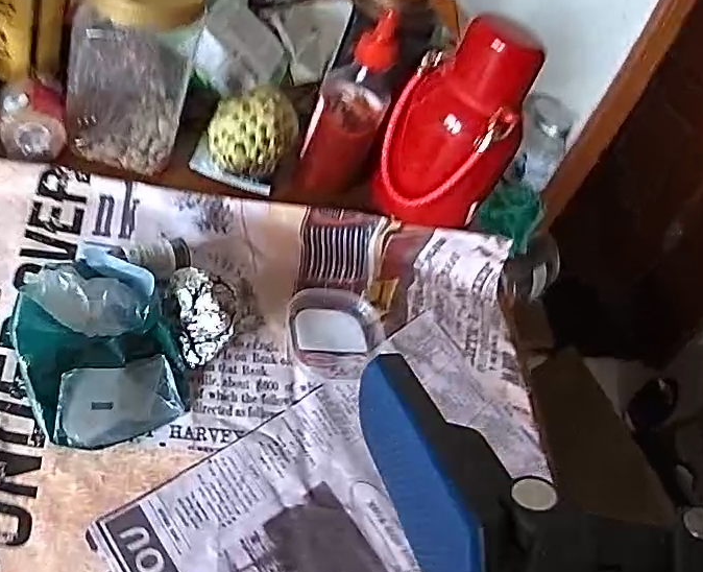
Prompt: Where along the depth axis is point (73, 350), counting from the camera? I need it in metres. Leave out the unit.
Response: 0.331

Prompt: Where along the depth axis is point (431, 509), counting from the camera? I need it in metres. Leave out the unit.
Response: 0.093

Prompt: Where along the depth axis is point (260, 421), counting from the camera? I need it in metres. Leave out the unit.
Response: 0.401

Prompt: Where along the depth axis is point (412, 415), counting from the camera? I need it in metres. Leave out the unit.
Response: 0.105

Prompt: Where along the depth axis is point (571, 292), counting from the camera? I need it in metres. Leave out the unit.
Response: 1.836

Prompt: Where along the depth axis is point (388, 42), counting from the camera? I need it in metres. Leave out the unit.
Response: 0.468

